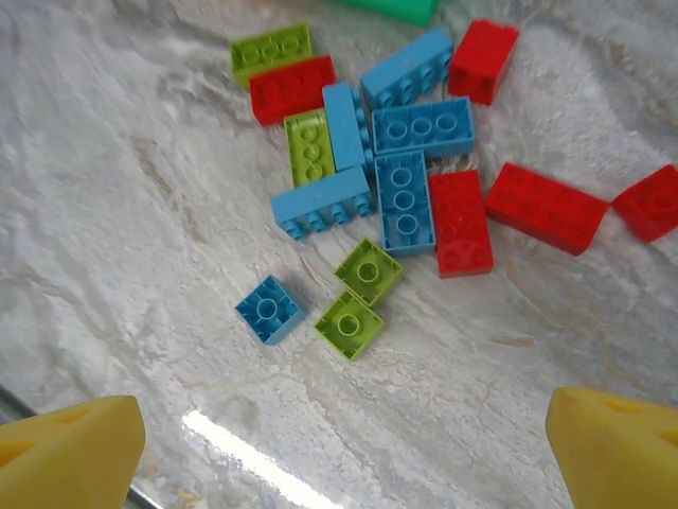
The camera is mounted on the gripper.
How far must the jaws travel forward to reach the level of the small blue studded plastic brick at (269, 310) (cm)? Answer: Approximately 15.9 centimetres.
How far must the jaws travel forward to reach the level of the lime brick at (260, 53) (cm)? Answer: Approximately 28.8 centimetres.
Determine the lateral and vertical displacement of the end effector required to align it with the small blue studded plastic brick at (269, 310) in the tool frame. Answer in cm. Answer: 4.6 centimetres left, then 7.5 centimetres down.
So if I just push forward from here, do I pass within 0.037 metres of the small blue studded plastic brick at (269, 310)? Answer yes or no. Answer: No.
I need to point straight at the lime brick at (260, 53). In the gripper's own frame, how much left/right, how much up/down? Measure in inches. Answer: 2.5 inches left, then 3.0 inches up.
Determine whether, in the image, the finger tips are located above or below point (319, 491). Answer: Above.
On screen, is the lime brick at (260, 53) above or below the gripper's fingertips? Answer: Above.
